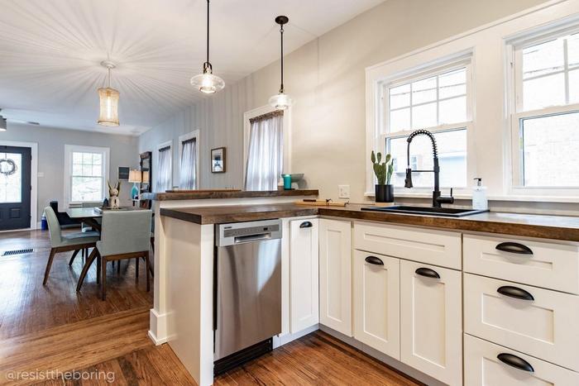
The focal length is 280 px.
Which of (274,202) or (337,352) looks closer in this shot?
(337,352)

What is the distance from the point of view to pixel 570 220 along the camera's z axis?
1289 millimetres

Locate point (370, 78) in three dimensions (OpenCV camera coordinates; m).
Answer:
(0.69, -0.97, 2.43)

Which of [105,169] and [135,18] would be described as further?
[105,169]

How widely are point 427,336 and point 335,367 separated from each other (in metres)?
0.60

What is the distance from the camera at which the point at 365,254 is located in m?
1.78

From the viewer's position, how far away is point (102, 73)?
3975 millimetres

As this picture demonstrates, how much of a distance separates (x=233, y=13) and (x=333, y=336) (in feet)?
9.40

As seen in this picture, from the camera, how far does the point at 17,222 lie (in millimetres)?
7016

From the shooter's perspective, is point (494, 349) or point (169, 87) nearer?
point (494, 349)

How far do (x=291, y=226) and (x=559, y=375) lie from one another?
55.2 inches

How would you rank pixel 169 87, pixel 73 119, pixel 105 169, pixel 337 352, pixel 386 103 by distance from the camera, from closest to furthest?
pixel 337 352
pixel 386 103
pixel 169 87
pixel 73 119
pixel 105 169

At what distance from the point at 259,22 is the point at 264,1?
337 mm

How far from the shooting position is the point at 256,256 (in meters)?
1.73

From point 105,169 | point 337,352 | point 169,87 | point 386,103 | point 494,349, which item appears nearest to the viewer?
point 494,349

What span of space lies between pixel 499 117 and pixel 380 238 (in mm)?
1060

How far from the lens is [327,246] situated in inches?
79.3

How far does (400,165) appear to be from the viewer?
7.83 feet

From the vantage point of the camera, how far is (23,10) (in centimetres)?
251

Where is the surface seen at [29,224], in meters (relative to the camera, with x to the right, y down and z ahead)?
(-6.56, 0.79, 7.18)

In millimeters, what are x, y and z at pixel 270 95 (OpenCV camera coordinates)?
(-244, -1228, 3584)

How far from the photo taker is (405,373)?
1673 millimetres

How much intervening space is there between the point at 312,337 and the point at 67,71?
454 centimetres
